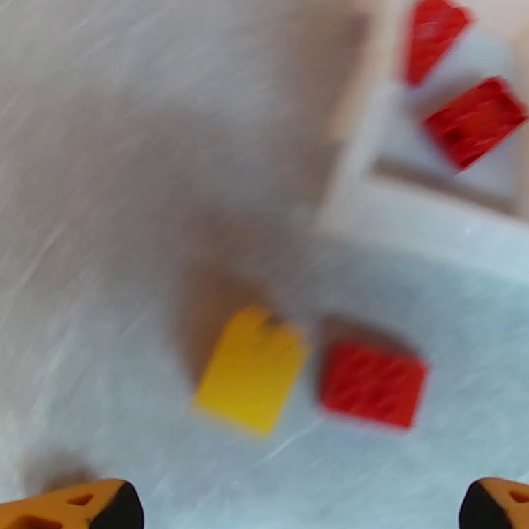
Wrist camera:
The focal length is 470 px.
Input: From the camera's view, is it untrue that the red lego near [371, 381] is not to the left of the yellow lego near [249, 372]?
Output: no
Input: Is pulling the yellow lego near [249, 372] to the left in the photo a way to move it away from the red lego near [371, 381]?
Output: yes
